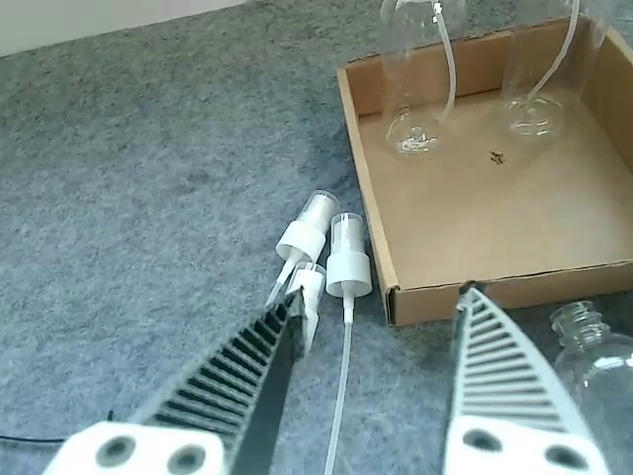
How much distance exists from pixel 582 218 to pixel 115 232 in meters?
0.268

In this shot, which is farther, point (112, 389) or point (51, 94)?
point (51, 94)

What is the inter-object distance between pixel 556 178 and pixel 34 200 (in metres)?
0.331

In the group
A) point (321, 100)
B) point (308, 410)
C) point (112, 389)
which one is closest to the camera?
point (308, 410)

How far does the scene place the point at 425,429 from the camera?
0.632 ft

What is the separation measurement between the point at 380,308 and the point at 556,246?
0.094 m

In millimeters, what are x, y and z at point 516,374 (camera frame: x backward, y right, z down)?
(-93, 41, 28)

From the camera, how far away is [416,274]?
9.05 inches

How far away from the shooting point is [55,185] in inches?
12.27

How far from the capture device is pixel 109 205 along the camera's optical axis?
0.293 m

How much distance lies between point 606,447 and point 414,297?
0.315 ft

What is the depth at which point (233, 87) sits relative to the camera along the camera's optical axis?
0.338m

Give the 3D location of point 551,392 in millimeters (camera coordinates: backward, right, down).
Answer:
(-87, 46, 30)

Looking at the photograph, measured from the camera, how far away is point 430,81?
0.251 m

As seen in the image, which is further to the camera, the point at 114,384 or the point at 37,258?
the point at 37,258

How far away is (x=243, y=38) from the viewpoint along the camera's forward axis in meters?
0.371

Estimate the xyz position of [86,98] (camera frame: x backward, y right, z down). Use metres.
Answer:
(-0.359, -0.184, -0.111)

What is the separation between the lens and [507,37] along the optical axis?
260mm

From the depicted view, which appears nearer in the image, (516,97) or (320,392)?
(320,392)

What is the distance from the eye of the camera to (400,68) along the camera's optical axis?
0.236 m

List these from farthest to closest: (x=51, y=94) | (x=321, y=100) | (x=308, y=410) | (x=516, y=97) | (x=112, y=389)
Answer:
1. (x=51, y=94)
2. (x=321, y=100)
3. (x=516, y=97)
4. (x=112, y=389)
5. (x=308, y=410)

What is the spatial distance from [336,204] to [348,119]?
48 millimetres

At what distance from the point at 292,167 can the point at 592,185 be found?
0.561 ft
